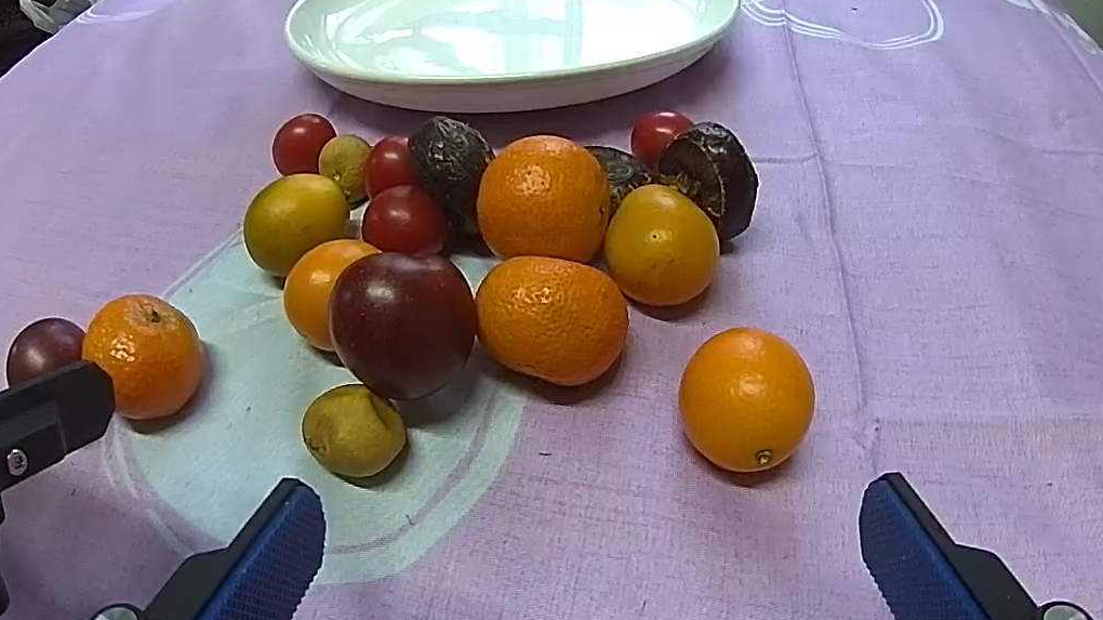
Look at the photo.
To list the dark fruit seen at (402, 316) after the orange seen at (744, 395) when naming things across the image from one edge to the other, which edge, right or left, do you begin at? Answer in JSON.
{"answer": "right"}
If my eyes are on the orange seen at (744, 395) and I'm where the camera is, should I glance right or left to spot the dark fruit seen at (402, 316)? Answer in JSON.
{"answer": "left"}
